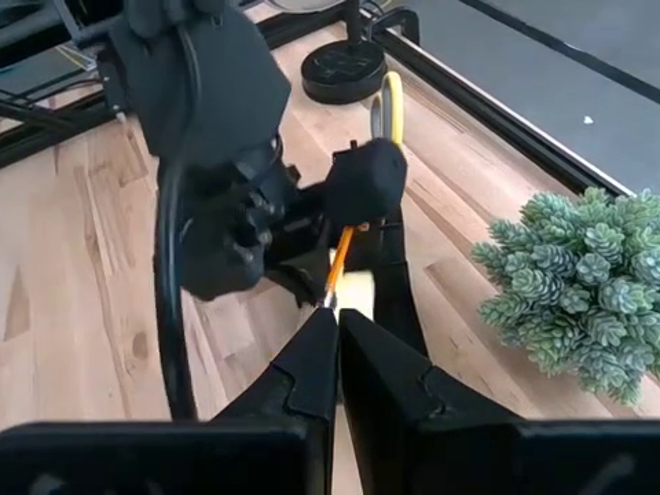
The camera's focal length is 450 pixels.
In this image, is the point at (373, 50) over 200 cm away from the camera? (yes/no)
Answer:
No
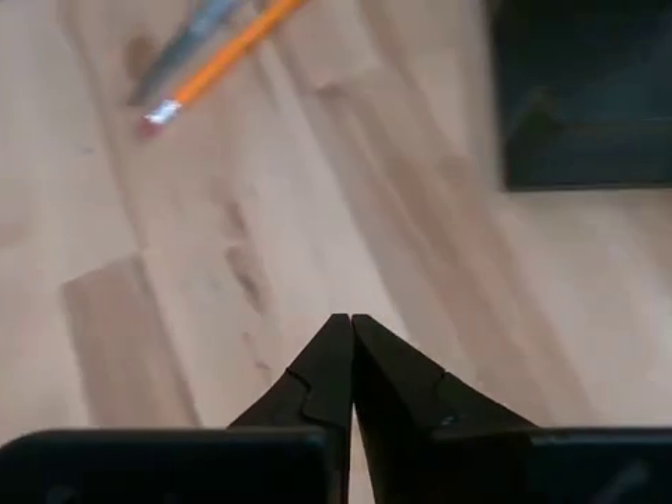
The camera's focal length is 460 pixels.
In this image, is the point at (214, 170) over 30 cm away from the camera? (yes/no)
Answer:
No
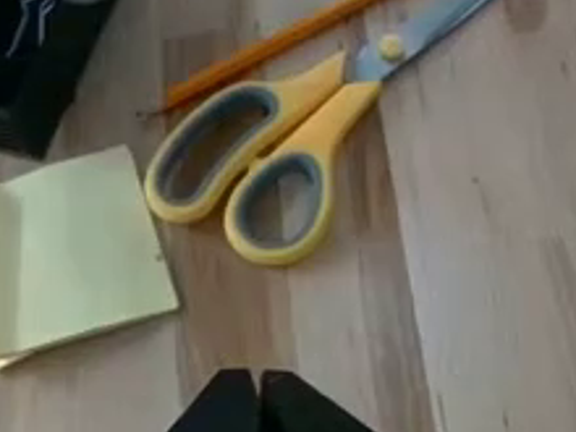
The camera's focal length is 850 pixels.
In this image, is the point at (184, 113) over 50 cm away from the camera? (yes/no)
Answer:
No
